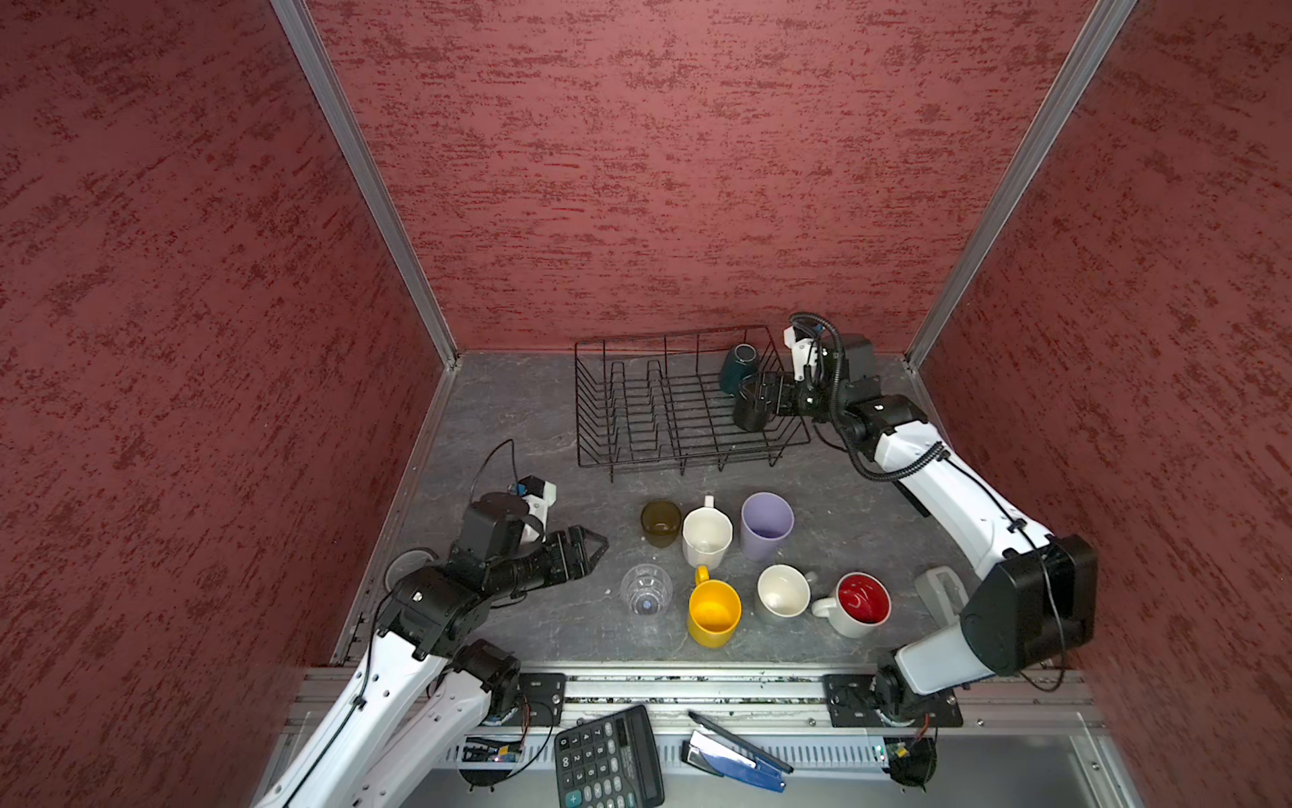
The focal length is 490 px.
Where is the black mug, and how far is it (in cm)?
(755, 418), 105.7 cm
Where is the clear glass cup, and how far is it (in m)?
(647, 589), 0.857 m
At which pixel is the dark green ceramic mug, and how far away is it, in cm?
(743, 361), 105.0 cm
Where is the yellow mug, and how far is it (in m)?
(714, 607), 0.833 m
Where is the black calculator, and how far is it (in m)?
(609, 759), 0.687 m
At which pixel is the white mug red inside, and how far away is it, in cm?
(863, 601), 83.8 cm
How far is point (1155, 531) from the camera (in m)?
0.668
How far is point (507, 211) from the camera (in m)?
0.969
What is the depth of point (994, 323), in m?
1.000
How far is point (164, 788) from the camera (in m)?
0.550
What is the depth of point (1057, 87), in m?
0.801
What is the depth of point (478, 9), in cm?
72.1
